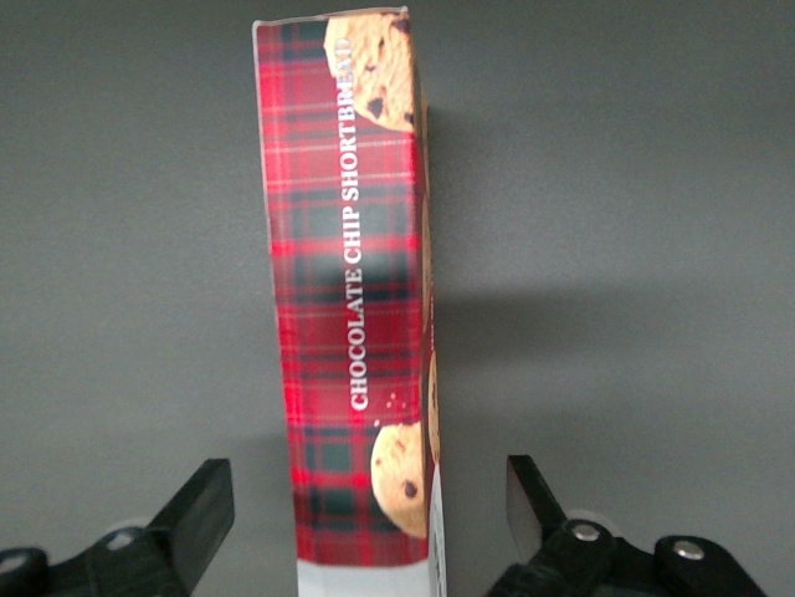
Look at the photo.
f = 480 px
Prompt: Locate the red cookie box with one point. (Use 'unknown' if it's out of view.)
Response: (355, 312)

